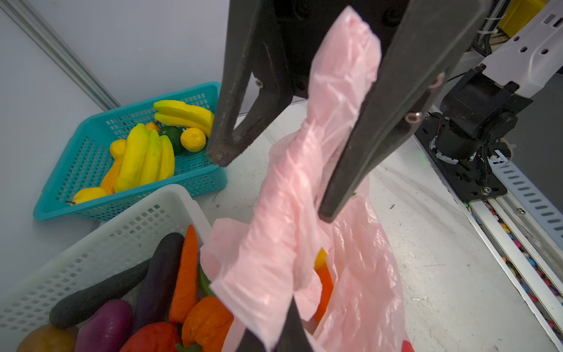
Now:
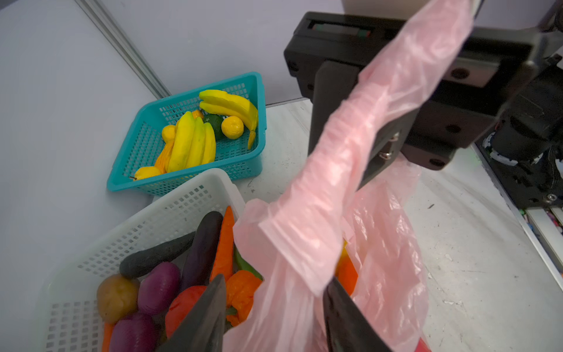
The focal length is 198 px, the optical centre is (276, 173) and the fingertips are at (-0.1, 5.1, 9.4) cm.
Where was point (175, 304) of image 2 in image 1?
[125, 351]
